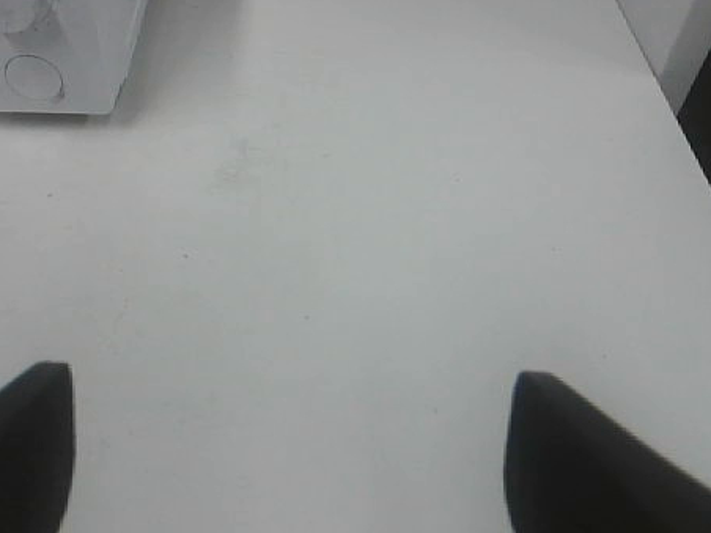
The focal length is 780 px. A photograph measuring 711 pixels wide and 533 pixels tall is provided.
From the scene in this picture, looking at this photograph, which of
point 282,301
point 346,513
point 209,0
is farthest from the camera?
point 209,0

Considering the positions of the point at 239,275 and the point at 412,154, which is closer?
the point at 239,275

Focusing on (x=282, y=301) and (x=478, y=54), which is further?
(x=478, y=54)

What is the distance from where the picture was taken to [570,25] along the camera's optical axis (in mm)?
640

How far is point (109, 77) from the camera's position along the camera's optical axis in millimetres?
495

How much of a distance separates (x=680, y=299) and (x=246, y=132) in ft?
0.94

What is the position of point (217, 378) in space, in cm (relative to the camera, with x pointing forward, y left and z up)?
(40.4, 7.1, -5.7)

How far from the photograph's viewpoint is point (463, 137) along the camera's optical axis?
542mm

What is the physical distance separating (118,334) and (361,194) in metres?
0.17

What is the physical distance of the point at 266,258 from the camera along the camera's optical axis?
458 millimetres

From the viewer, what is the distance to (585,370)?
42.6cm

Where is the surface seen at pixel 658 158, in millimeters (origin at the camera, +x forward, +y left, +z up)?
(543, -202, 73)

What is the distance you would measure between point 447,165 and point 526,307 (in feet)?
0.39

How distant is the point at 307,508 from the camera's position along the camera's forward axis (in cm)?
36.4

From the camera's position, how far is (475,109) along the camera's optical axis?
56.4 centimetres

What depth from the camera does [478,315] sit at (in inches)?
17.47

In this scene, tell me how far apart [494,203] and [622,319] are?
105 millimetres

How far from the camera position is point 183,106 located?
54.3 cm

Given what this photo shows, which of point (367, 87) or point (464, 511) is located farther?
point (367, 87)

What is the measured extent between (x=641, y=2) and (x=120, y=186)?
0.43 m

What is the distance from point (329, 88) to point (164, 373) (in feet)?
0.85

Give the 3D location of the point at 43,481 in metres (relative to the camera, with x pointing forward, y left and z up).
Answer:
(0.102, 0.040, -0.028)

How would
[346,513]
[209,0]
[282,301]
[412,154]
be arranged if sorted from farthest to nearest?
1. [209,0]
2. [412,154]
3. [282,301]
4. [346,513]
